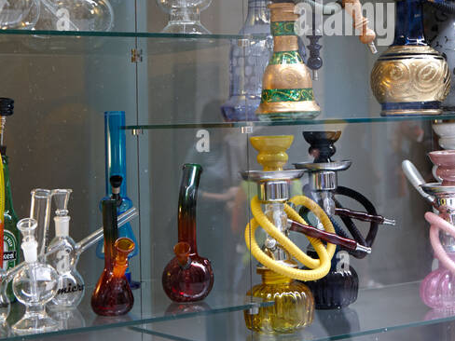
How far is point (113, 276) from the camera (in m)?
1.712
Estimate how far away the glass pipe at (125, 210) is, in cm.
196.8
